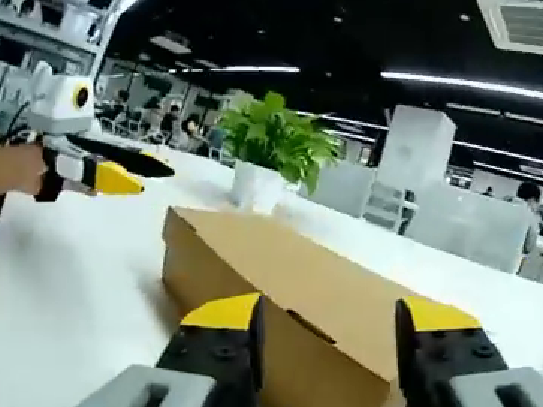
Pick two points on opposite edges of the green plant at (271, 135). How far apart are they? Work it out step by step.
Physical size: about 29.9 cm
Edge pixels: (233, 109), (319, 167)
Size in pixels = sqrt((319 - 233)^2 + (167 - 109)^2) = 104 px
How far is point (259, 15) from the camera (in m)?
3.88
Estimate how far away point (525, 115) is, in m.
4.33
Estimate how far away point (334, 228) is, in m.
0.98
